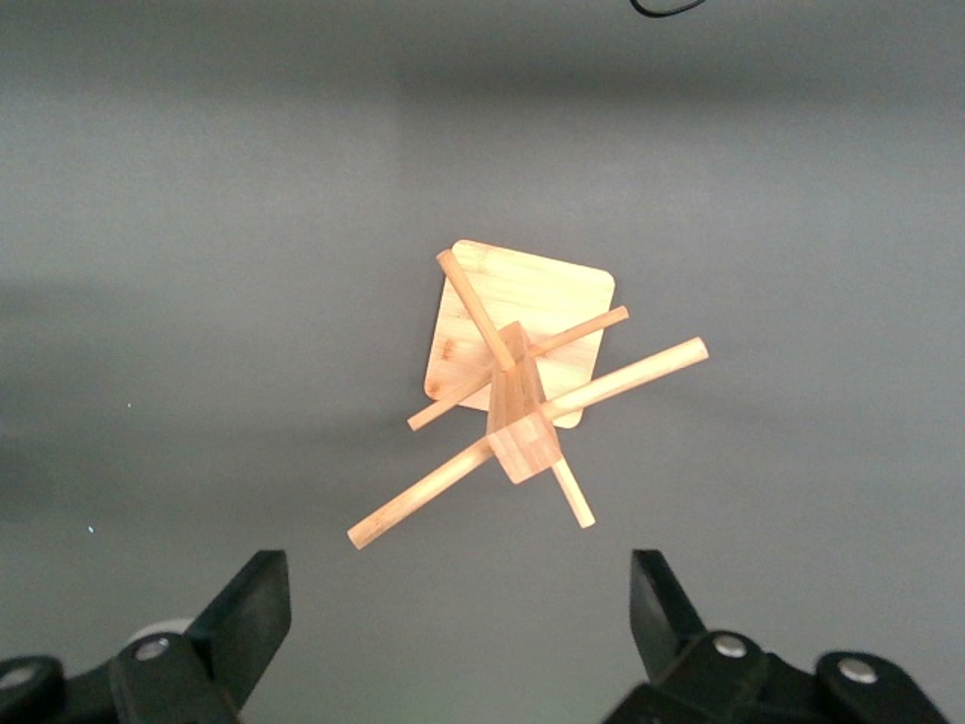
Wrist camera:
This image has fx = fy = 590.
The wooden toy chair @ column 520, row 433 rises 34.6 centimetres from the table.
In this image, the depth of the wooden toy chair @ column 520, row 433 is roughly 24.8 centimetres.
